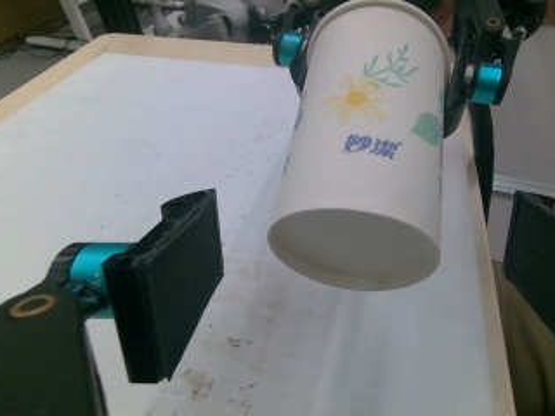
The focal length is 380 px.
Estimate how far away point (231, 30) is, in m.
1.787
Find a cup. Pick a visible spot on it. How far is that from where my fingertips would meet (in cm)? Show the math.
Where the fingertips would meet: at (364, 228), depth: about 11.2 cm
Cup: at (352, 233), depth: about 11.0 cm
Forward = object depth - fingertip depth = 11.0 - 11.2 = -0.2 cm
Right of the fingertips: about -0.4 cm
Down from the fingertips: about 0.1 cm
Straight-line distance = sqrt(forward^2 + right^2 + down^2) = sqrt((-0.2)^2 + (-0.4)^2 + 0.1^2) = 0.5 cm
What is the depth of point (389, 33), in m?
0.132
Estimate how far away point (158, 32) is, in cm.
193.3
